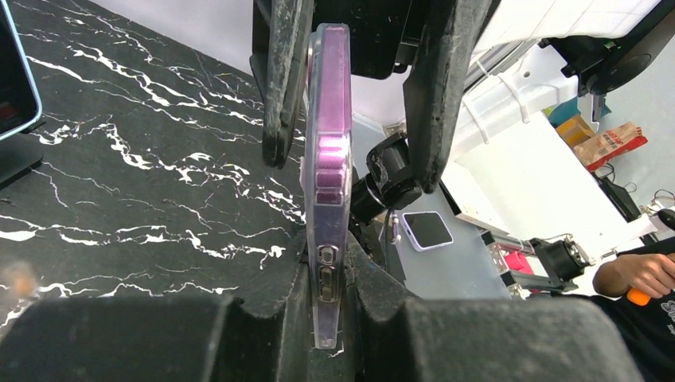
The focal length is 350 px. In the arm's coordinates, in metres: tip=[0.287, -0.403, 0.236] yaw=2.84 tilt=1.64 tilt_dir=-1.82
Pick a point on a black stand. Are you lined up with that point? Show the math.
Black stand: pixel (20, 150)
Spot straight below the gripper: (156, 369)
Offset right in the image ≈ -0.167 m
Offset up in the image ≈ 0.137 m
Image right, in the arm's axes = (cos(yaw), sin(yaw)) = (cos(2.84), sin(2.84)) = (-0.955, 0.297)
Image up, in the arm's axes = (-sin(yaw), cos(yaw)) = (-0.297, -0.955)
Move = offset right * image right + offset up * image up = -0.167 * (-0.955, 0.297) + 0.137 * (-0.297, -0.955) = (0.119, -0.180) m
Target = tip + move = (0.287, -0.403) + (0.119, -0.180) = (0.406, -0.583) m
Length of the move = sqrt(0.119^2 + (-0.180)^2) = 0.216 m
Lined up (within 0.02 m)? 0.216 >= 0.02, so no
